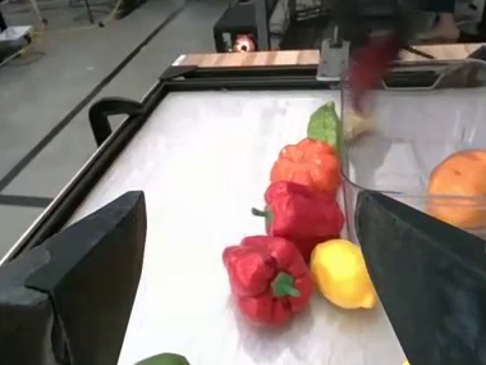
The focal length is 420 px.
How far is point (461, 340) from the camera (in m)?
0.067
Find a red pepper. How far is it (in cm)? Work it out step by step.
Location: (269, 277)
Endpoints: (250, 237), (287, 321)
Size in the image = sqrt((287 - 250)**2 + (321 - 237)**2) = 92 px
Actual size ~ 7.5 cm
Depth = focal length * actual size / size in the image = 420 * 7.5 / 92 = 34.2 cm
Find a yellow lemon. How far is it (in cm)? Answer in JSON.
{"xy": [338, 259], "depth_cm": 34.9}
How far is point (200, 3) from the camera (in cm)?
446.1
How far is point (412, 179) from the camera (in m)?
0.481
